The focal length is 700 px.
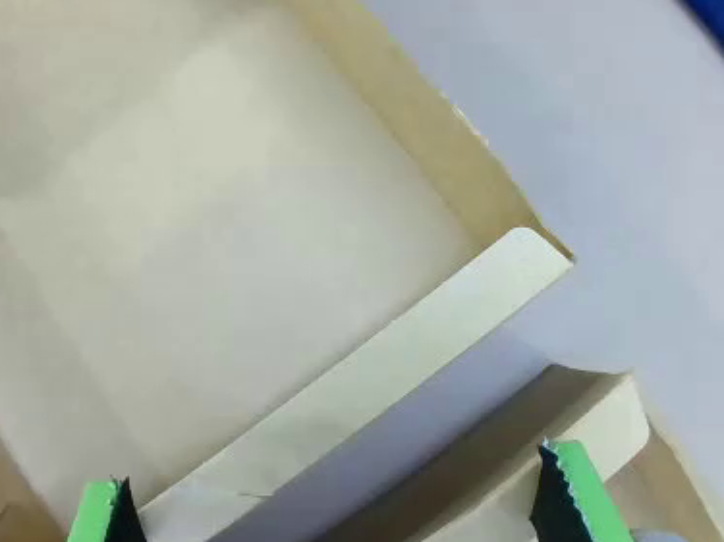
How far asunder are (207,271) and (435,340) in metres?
0.117

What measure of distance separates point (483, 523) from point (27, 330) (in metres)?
0.187

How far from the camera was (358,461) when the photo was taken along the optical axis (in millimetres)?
236

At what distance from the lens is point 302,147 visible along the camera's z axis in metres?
0.247

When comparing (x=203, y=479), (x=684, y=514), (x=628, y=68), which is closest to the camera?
(x=203, y=479)

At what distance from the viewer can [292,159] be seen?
0.810 ft

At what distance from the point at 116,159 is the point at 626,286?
7.56 inches

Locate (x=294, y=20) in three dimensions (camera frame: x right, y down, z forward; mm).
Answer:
(-24, -95, 252)

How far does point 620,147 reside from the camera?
9.63 inches

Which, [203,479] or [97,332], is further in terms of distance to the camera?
[97,332]

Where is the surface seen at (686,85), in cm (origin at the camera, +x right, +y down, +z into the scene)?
(12.6, -7.2, 24.6)

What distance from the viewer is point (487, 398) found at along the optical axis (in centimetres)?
23.7

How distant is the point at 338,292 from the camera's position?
242 millimetres

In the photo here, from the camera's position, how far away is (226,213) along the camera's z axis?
246mm

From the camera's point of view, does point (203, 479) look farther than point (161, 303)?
No

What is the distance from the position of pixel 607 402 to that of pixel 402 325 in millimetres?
50

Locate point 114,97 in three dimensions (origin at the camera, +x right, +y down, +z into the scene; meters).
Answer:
(-0.093, -0.067, 0.251)

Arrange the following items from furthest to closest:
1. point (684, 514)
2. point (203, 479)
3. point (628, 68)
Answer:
point (628, 68)
point (684, 514)
point (203, 479)

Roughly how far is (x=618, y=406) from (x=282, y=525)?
13.4cm

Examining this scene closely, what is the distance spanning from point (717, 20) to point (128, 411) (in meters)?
0.272

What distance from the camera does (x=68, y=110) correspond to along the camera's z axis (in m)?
0.251

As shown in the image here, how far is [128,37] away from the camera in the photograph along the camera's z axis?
0.831 feet

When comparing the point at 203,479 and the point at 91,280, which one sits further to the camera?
the point at 91,280
